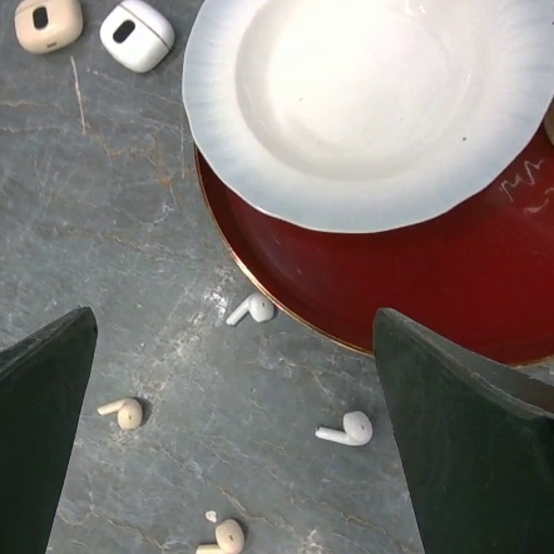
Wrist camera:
[request] By how much should the gripper move forward to bring its tips level with the white scalloped plate seen at x=365, y=87? Answer in a sentence.
[reply] The along-axis distance from the fingertips to the white scalloped plate seen at x=365, y=87 works out to 0.192 m.
[request] Am I, at my fingertips, closer than 0.08 m to the red plate seen at x=527, y=275?
[reply] no
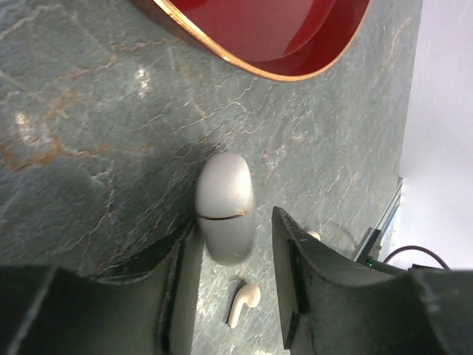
[request] Am I, at my fingertips, closer than 0.03 m to the white earbud seen at x=248, y=295?
[reply] no
